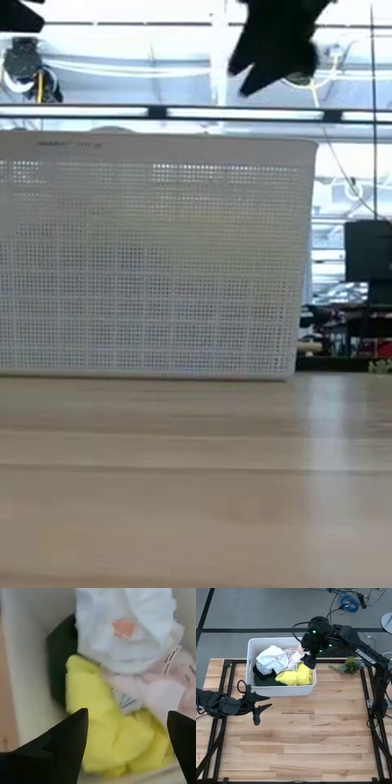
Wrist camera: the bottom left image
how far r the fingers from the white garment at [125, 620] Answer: 185 mm
